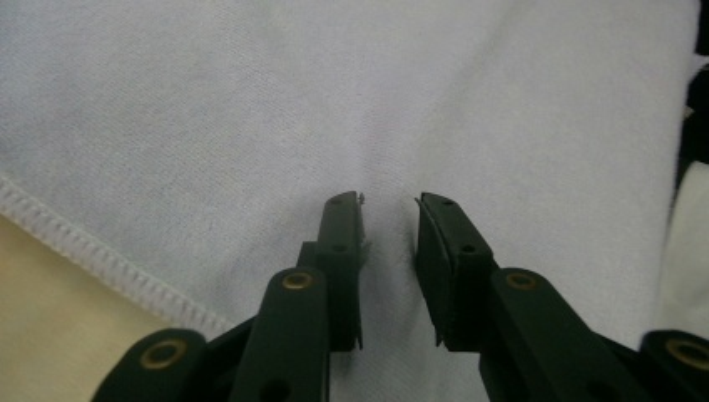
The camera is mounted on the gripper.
Depth estimate for the surface at (x=542, y=292), please. (Unit: meters) Answer in a sentence.
Along the camera's viewing axis, the surface at (x=542, y=292) is 0.069 m out.
In this picture, how far from the camera is the surface at (x=229, y=364)? (Unit: meters) Answer in a sentence.
The surface at (x=229, y=364) has a depth from the camera of 0.065 m.
Could you check if the surface at (x=335, y=113) is closer to the camera than 0.1 m? (yes/no)
No.
What distance is the surface at (x=634, y=144) from the camera at? (Unit: meters) Answer in a sentence.
The distance between the lens and the surface at (x=634, y=144) is 0.204 m.
